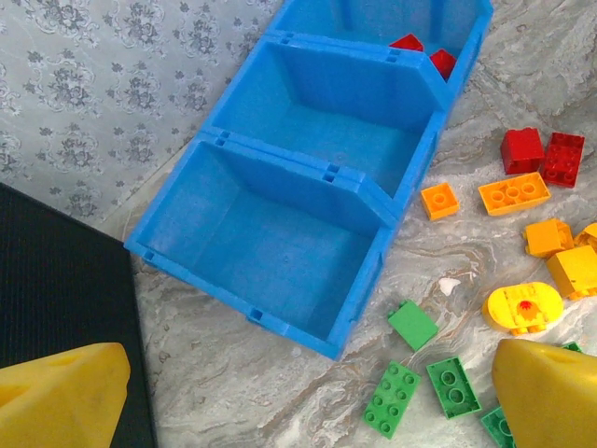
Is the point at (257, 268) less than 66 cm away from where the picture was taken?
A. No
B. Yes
B

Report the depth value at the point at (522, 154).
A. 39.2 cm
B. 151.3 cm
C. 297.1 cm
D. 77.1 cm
A

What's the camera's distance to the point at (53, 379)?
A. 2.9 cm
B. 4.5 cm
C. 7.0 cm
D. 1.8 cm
C

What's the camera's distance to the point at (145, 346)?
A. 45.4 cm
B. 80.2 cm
A

